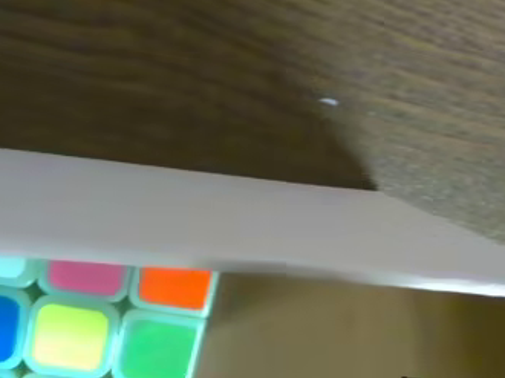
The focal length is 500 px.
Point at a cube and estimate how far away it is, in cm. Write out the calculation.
Location: (172, 290)
Opposite edges: (131, 283), (213, 295)
Size in the image = √((213 − 131)² + (295 − 283)²) = 83 px
True size ≈ 1.8 cm
Distance = focal length × true size / size in the image = 500 × 1.8 / 83 = 10.8 cm
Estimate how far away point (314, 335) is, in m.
0.182
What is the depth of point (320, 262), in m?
0.070
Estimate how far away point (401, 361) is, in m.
0.192
